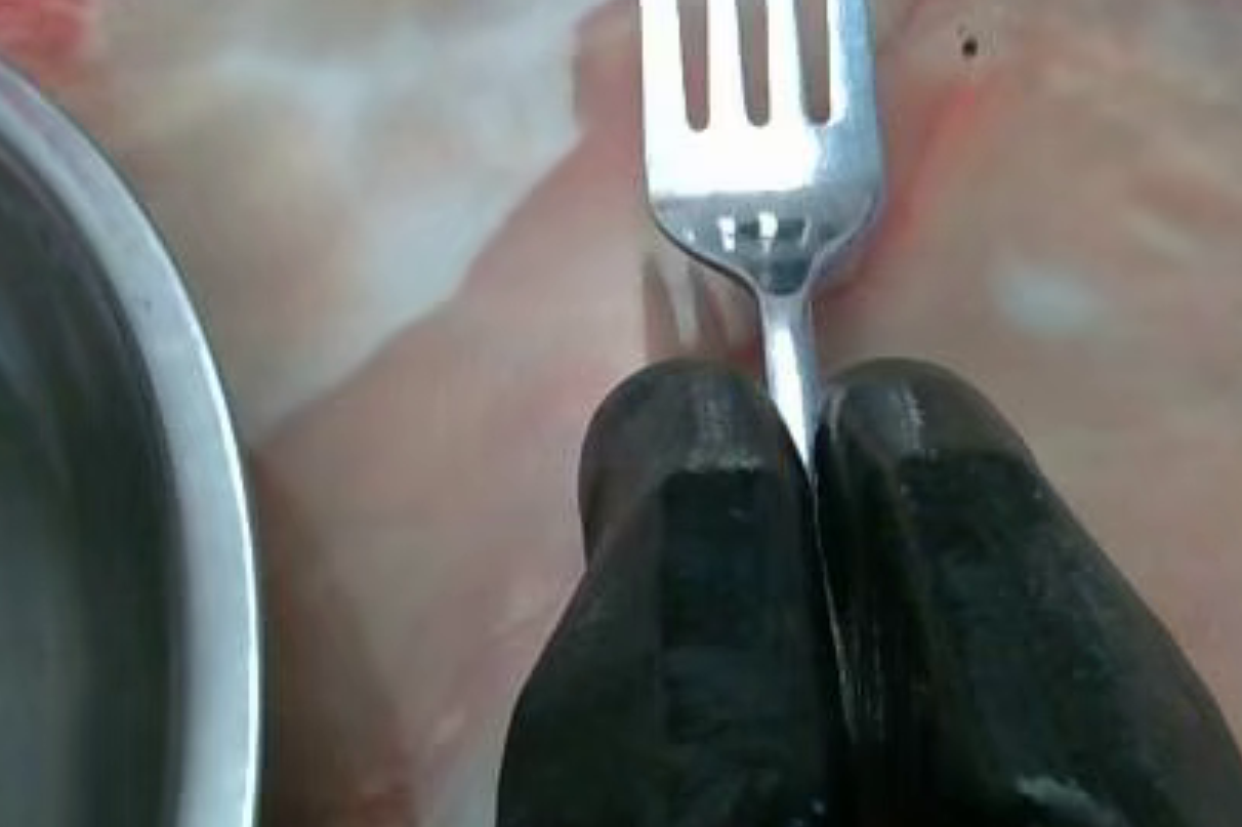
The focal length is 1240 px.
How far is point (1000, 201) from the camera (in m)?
0.143
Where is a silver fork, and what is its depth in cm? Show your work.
Location: (770, 201)
Edge pixels: (643, 123), (876, 110)
Size in pixels = √((876 - 643)² + (123 - 110)²) = 233 px
Real size ≈ 2.5 cm
Distance = focal length · real size / size in pixels = 1240 · 2.5 / 233 = 13.3 cm
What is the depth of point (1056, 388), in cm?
12.9
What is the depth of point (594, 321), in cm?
13.3
